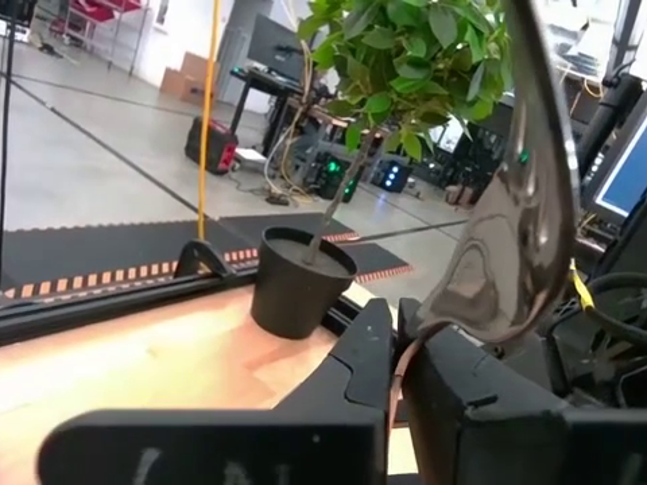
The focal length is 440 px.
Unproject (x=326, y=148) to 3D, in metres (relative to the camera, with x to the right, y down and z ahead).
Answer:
(0.044, -1.057, 4.944)

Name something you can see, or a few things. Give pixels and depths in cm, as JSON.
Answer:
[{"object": "spoon", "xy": [515, 214], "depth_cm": 6.7}]

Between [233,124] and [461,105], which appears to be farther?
[233,124]

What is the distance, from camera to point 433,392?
6.6 centimetres

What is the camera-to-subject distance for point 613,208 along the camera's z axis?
29.59 inches

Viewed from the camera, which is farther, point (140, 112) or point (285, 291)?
point (140, 112)

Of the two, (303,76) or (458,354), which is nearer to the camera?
(458,354)

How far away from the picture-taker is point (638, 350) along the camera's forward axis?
0.765 ft

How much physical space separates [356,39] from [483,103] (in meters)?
0.14

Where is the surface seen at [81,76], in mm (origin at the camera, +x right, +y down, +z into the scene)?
(-2799, -1930, 5188)

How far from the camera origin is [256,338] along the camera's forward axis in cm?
49.2

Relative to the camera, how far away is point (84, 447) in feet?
0.12

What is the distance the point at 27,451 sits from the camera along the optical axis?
0.926 feet

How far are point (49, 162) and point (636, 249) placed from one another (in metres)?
3.29

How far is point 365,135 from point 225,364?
0.874ft

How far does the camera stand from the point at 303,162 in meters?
4.93

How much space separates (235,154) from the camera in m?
4.36

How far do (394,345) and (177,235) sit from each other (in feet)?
8.89
